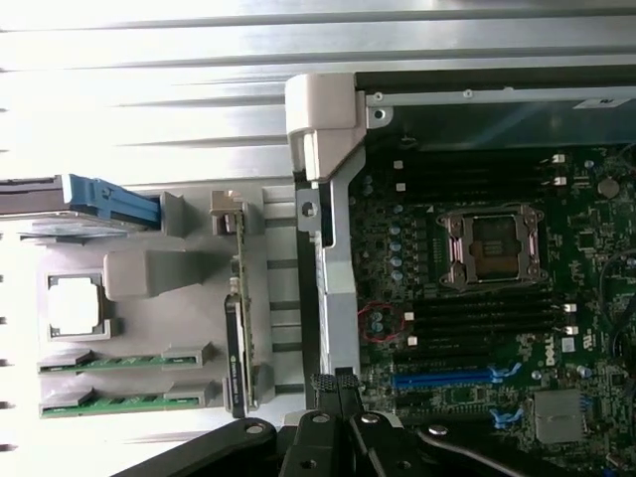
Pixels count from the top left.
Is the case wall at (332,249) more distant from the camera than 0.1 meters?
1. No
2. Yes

2

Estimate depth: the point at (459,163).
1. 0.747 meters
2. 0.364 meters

2

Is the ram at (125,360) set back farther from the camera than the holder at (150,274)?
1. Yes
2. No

1

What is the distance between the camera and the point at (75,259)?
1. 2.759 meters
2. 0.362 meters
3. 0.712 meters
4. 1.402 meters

2

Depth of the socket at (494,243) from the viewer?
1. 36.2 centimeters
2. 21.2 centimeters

1

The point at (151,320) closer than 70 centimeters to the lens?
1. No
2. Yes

2

